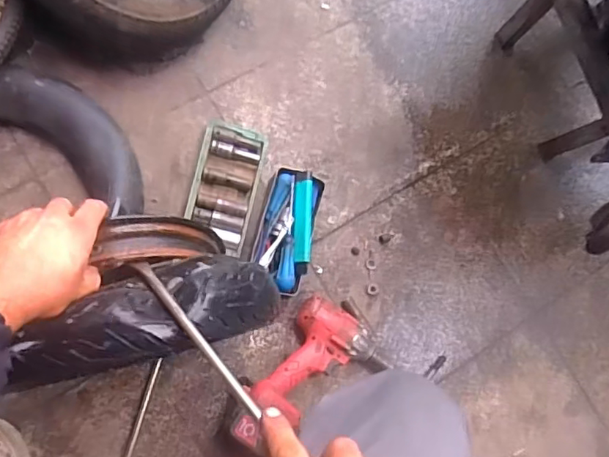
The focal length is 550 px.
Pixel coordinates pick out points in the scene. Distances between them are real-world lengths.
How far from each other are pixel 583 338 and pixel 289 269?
542 mm

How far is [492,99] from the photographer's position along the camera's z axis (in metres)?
1.03

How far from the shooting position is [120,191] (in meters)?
0.77

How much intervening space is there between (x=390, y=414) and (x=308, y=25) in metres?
0.68

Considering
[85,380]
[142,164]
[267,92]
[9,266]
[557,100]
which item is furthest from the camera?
[557,100]

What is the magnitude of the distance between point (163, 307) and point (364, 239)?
48.3 cm

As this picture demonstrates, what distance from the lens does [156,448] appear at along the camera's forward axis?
2.512ft

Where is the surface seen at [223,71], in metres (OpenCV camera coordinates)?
(-0.140, -0.252, 0.927)

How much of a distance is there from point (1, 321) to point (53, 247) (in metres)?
0.09

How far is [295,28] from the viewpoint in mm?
980

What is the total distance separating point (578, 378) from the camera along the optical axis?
96.7 cm

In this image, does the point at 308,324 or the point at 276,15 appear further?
the point at 276,15

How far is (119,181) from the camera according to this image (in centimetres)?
77.4

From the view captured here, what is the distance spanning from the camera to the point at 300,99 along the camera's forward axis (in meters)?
0.95

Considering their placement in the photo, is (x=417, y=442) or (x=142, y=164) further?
(x=142, y=164)

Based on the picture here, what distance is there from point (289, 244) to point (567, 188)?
549 millimetres

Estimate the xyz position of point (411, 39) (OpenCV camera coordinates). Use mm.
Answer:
(178, -323, 1030)

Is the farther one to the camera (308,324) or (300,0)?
(300,0)

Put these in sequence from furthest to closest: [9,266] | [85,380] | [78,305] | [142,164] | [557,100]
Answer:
[557,100]
[142,164]
[85,380]
[78,305]
[9,266]

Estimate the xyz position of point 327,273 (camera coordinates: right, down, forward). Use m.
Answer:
(0.033, 0.078, 0.901)

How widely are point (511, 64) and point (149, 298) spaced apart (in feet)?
2.72

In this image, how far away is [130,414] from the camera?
2.508 ft

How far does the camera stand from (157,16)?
2.582 feet
